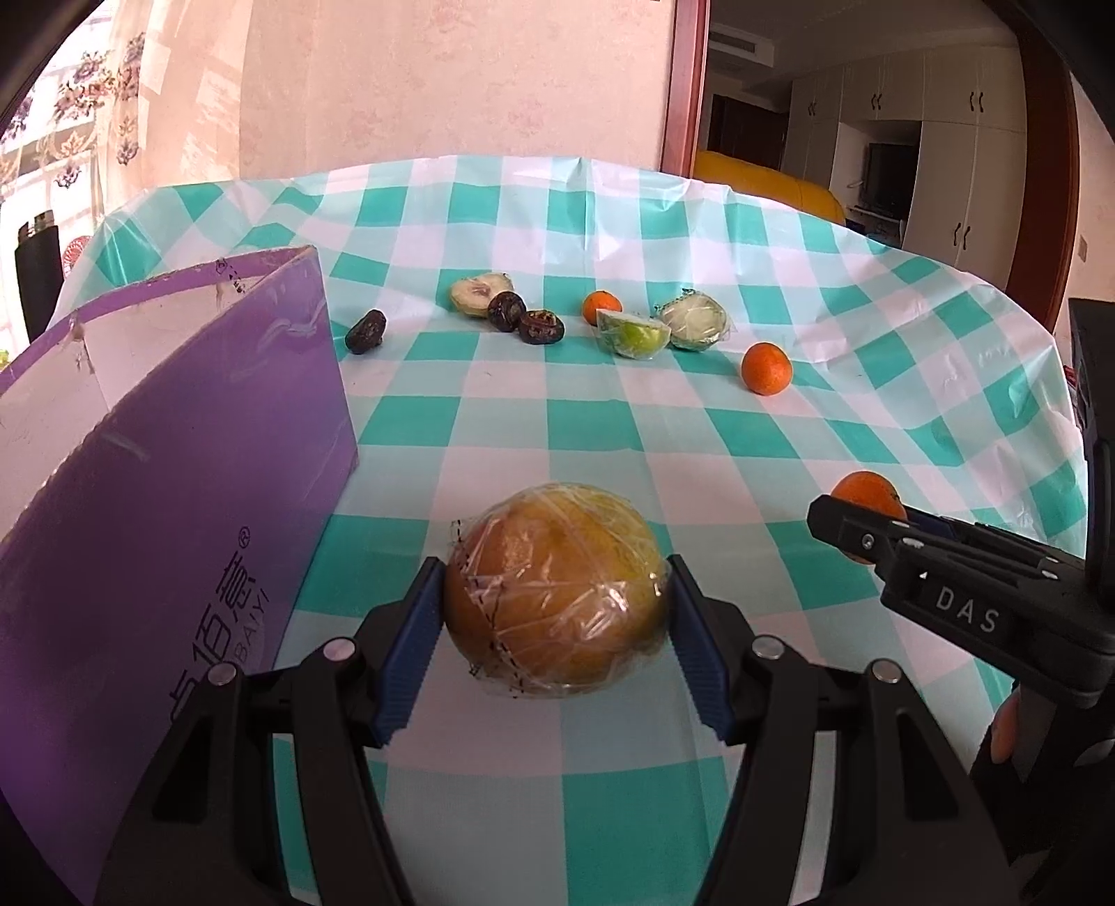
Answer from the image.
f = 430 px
If you faced the camera, which of your ears, left or right, would be farther from the dark fruit at (366, 334)? left
Trimming one side off the image so that the dark fruit at (366, 334) is cut out, which side goes, the left or right? left
